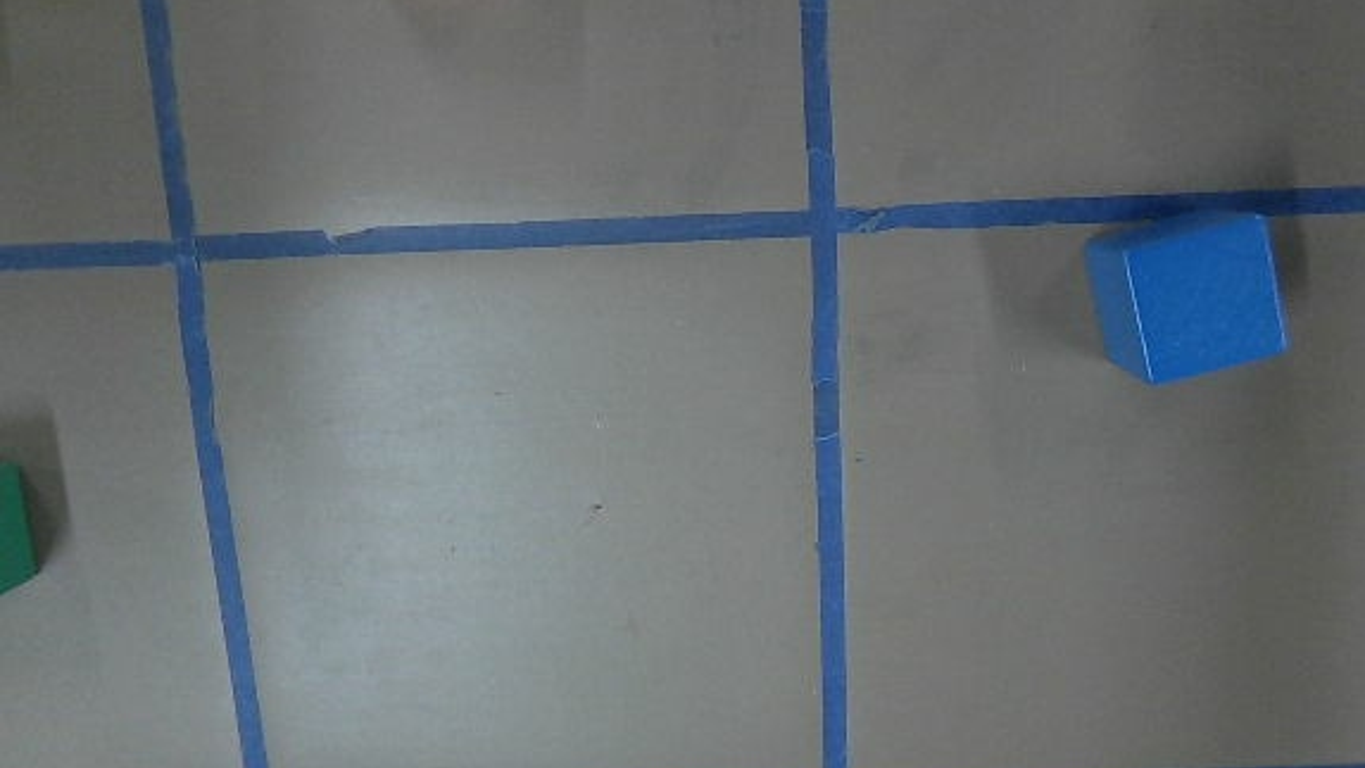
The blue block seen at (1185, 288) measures 6 centimetres across.
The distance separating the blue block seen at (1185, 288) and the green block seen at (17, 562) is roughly 45 centimetres.
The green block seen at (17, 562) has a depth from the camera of 44 centimetres.
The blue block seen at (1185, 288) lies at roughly 37 centimetres from the camera.
